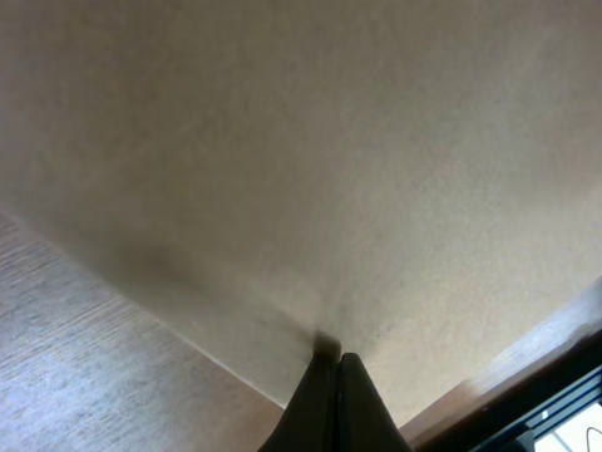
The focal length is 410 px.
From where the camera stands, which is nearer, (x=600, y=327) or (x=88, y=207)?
(x=88, y=207)

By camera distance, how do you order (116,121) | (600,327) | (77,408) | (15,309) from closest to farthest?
(116,121) < (15,309) < (77,408) < (600,327)

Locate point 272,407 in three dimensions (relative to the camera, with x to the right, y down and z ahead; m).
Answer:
(-0.017, 0.110, 0.249)

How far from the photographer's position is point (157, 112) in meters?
0.137

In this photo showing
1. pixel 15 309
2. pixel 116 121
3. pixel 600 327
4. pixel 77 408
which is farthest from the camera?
pixel 600 327

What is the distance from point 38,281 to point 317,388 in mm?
149

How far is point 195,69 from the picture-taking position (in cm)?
13.5

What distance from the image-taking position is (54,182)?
141mm

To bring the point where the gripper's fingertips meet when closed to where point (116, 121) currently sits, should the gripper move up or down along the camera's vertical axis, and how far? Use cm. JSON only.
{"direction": "up", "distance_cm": 6.7}

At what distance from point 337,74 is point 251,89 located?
0.033m

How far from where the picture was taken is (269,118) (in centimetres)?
14.9

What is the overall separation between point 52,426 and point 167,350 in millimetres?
67

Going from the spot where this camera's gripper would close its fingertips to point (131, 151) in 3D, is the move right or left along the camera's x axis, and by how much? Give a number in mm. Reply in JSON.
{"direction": "left", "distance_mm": 64}

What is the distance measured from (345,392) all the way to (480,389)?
0.292 m

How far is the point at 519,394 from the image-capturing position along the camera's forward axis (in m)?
0.328

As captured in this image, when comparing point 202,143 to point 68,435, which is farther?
point 68,435

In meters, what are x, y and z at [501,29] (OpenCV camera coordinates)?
(0.085, -0.083, 0.164)

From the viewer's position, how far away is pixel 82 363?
0.652 ft

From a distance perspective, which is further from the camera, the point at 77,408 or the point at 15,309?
the point at 77,408

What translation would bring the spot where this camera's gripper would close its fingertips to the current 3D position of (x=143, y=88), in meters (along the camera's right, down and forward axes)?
(-0.058, -0.077, 0.038)

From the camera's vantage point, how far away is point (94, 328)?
0.192m

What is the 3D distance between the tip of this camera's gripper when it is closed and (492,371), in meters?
0.263

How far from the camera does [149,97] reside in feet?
0.441

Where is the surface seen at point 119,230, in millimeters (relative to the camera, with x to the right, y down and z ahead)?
(-64, 2, 152)

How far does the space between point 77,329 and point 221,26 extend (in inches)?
5.67

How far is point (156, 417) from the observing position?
22.7 cm

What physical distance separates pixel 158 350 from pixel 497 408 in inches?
11.05
